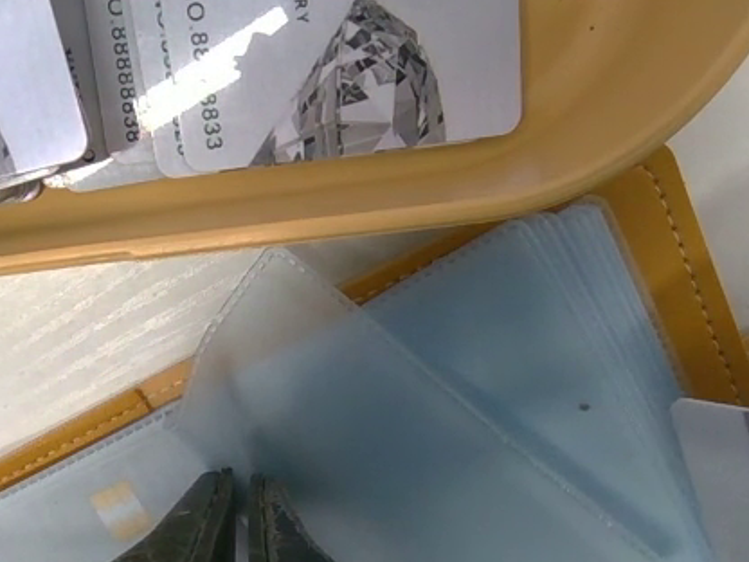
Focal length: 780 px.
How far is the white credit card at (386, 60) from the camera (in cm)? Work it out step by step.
Real size ≈ 5.4 cm
Edge pixels: (174, 65), (519, 57)
Size in the image = sqrt((519 - 174)^2 + (65 - 57)^2) = 345 px
Distance = focal length * real size / size in the image = 780 * 5.4 / 345 = 12.2 cm
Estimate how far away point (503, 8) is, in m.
0.12
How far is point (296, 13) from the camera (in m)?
0.12
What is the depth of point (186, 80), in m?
0.13
